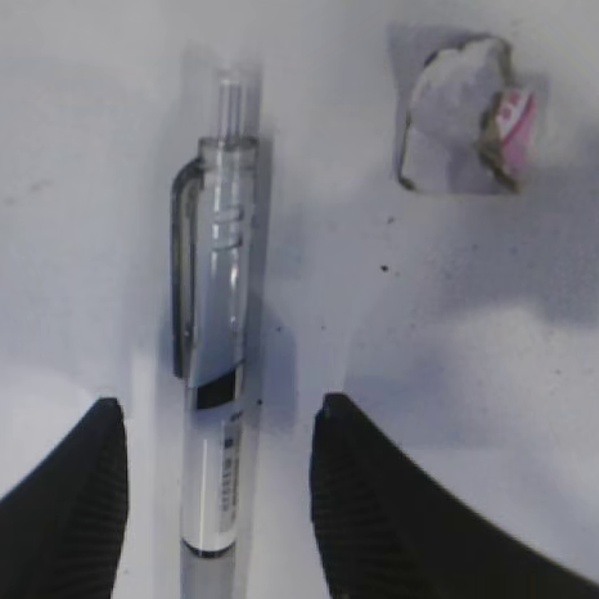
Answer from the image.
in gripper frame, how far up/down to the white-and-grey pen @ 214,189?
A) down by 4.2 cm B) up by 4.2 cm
B) up by 4.2 cm
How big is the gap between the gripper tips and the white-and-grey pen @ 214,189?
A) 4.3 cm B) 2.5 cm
A) 4.3 cm
